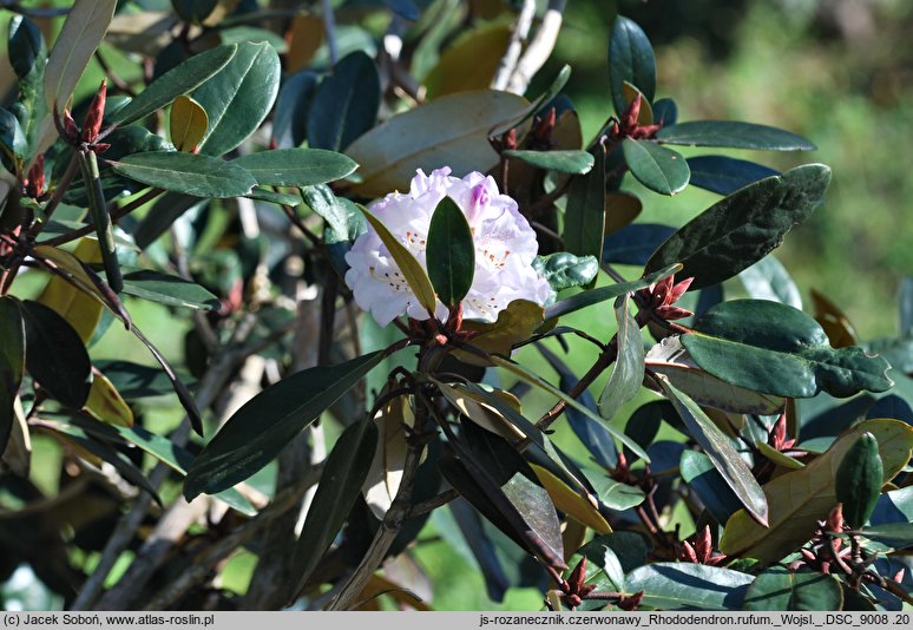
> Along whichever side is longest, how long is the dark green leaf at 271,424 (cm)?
Approx. 11.2 cm.
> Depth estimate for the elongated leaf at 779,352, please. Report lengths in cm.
Approx. 73.1 cm.
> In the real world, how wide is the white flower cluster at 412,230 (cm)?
Approx. 8.9 cm.
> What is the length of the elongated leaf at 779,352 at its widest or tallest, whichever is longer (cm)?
Approx. 9.8 cm.
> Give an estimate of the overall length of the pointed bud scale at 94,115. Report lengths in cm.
Approx. 3.0 cm.
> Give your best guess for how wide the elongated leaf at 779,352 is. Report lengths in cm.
Approx. 4.1 cm.
